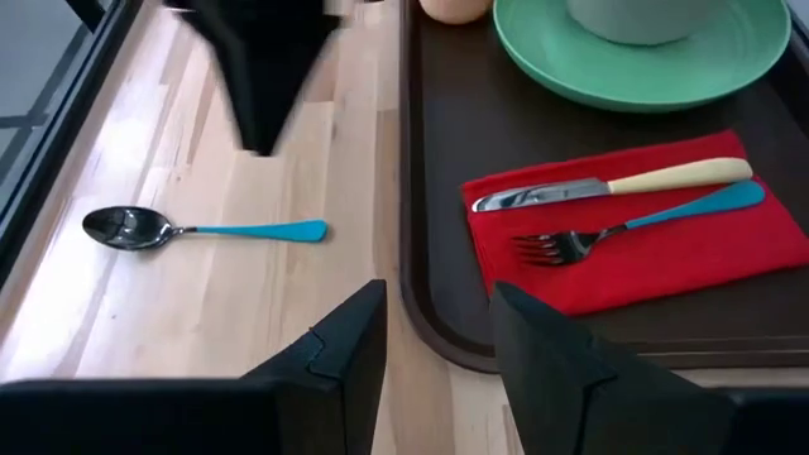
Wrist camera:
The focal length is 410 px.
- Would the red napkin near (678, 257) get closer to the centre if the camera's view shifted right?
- yes
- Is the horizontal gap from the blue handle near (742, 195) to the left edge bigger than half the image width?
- yes
